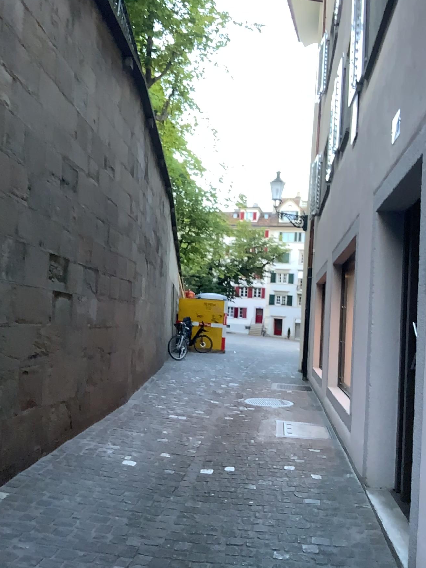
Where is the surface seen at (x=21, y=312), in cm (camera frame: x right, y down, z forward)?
(-138, 21, 379)

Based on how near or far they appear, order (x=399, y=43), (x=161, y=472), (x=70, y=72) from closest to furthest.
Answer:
(x=399, y=43) → (x=161, y=472) → (x=70, y=72)

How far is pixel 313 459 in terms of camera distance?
4.63 metres

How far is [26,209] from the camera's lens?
151 inches

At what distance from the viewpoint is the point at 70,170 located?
4712mm

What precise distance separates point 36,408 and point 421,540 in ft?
9.48

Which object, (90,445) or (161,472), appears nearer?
(161,472)

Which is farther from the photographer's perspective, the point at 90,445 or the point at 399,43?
the point at 90,445

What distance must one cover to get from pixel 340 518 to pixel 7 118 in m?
3.33

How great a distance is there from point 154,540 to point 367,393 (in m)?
1.98

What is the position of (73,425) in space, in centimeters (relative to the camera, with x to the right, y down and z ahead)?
(-131, 133, 495)

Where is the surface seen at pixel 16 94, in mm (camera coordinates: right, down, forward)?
(-1395, -1347, 3693)

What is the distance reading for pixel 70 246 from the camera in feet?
15.8

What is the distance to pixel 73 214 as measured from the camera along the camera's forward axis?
4843 mm

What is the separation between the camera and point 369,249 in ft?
13.6

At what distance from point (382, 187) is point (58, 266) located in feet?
8.91

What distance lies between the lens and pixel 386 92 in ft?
12.1

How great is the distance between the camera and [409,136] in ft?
9.49

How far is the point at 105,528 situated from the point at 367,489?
190 centimetres

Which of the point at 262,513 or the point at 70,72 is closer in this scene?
the point at 262,513

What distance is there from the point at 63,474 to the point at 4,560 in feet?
3.97

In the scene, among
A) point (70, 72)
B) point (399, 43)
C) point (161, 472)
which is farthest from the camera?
point (70, 72)

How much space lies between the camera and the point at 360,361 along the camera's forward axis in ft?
14.4
